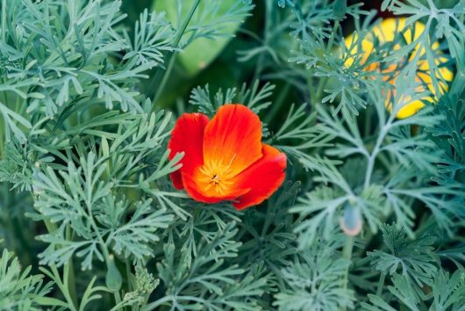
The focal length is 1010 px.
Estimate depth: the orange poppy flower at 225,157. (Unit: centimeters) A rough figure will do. Approx. 48 cm.
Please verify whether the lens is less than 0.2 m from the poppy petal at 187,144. No.
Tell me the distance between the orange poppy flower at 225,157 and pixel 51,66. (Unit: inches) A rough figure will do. Approx. 4 in.
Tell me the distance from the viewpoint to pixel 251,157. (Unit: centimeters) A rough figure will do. Approx. 47 cm.
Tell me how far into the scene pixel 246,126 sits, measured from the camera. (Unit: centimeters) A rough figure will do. Approx. 47 cm.
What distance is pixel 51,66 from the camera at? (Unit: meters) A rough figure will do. Approx. 0.45 m.
